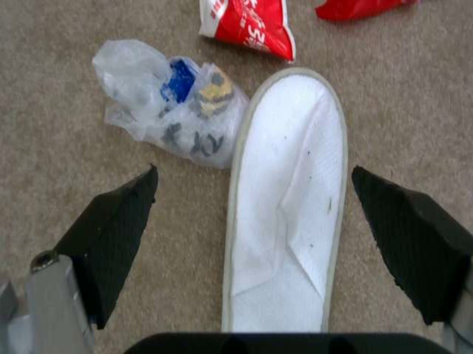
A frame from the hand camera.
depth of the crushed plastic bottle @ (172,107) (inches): 8.7
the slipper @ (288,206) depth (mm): 201
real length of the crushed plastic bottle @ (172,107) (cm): 13.5
